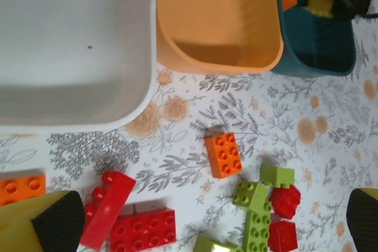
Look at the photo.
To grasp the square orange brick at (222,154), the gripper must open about 0.038 m.
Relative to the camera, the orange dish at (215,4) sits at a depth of 0.380 m.
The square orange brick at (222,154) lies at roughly 0.320 m from the camera.
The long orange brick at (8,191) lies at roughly 0.223 m from the camera.
